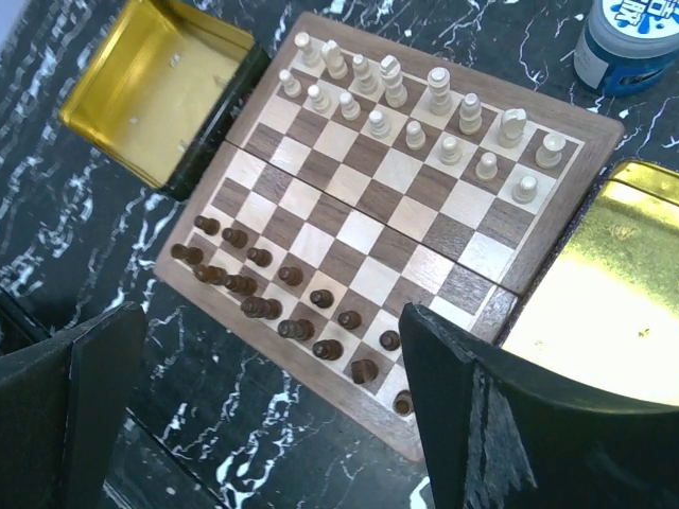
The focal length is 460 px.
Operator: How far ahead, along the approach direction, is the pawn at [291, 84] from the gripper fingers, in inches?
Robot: Approx. 11.5 inches.
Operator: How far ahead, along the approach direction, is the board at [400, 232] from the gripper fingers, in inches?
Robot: Approx. 6.5 inches.
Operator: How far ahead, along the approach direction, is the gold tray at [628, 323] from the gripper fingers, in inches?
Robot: Approx. 3.3 inches.
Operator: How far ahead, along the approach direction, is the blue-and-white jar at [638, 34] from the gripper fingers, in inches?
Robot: Approx. 8.2 inches.
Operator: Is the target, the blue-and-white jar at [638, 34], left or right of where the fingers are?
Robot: Right, I think.
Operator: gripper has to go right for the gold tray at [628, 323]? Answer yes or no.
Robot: Yes
